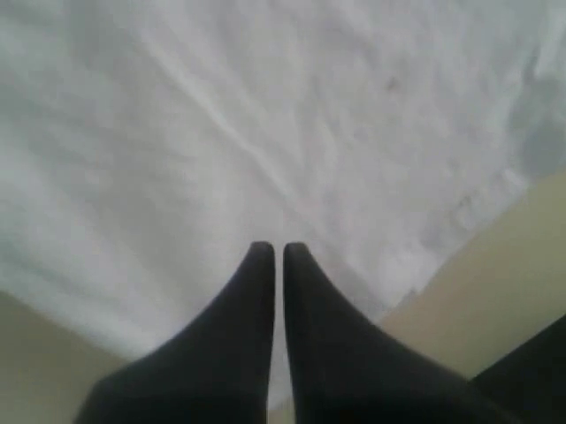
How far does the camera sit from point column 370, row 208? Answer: 18.7 cm
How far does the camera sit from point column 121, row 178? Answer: 14.5 cm
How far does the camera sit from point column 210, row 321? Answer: 8.2 cm
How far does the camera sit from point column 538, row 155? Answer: 20.6 cm
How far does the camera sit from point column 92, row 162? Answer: 14.0 cm
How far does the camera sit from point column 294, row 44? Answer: 14.6 cm
